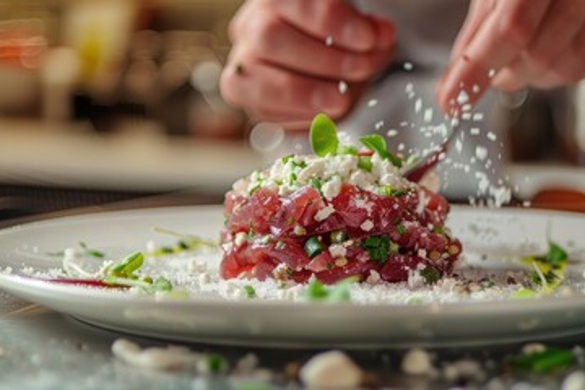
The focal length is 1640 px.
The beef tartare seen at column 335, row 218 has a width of 3.6 inches.
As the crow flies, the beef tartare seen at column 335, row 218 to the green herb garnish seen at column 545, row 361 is 6.5 inches.
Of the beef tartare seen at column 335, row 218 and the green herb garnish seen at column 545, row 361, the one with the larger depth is the beef tartare.
